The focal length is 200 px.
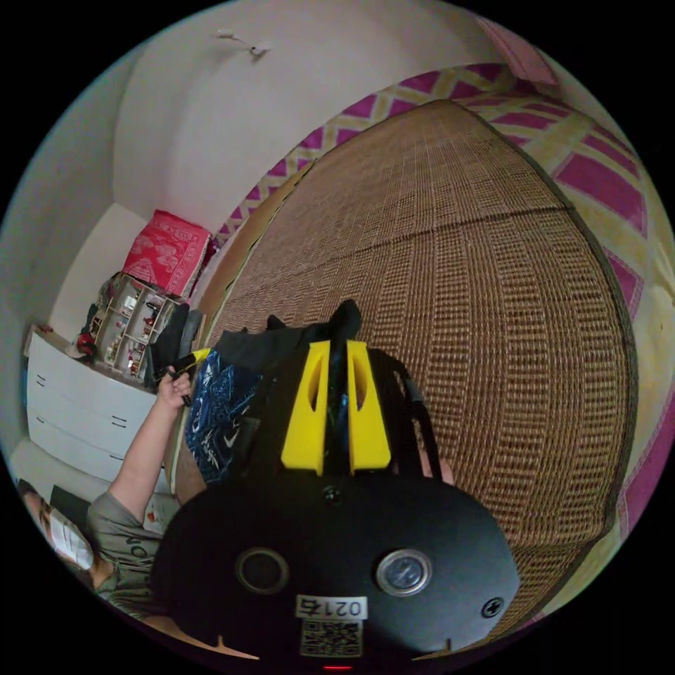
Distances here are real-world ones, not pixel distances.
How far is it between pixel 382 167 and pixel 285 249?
37.9 centimetres

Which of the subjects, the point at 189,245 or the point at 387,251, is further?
the point at 189,245

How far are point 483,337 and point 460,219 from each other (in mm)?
179

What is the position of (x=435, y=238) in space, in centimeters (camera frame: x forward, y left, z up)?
(23.3, -13.2, 14.5)

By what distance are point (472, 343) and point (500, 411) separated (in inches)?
2.69

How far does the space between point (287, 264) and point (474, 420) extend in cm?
53.2

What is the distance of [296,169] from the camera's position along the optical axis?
1.250 metres

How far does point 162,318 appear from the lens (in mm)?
2392

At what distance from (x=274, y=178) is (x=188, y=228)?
186.3 centimetres

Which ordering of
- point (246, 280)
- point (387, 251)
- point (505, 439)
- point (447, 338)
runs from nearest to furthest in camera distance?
1. point (505, 439)
2. point (447, 338)
3. point (387, 251)
4. point (246, 280)

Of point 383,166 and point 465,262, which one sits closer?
point 465,262

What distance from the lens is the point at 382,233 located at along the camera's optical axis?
12.13 inches

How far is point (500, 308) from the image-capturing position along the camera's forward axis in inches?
6.11

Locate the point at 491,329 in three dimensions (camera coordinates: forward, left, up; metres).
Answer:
(0.156, -0.144, 0.013)

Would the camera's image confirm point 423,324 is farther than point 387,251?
No

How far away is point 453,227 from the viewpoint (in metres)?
0.218

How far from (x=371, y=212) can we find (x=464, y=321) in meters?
0.310

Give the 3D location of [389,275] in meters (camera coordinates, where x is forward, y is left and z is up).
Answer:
(0.263, -0.069, 0.095)

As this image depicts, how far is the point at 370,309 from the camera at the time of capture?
263 mm

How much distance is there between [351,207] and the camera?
1.382ft

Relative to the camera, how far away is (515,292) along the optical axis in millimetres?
147

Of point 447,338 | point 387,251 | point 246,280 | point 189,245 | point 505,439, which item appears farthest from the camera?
point 189,245

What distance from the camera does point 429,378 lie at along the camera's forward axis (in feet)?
0.596
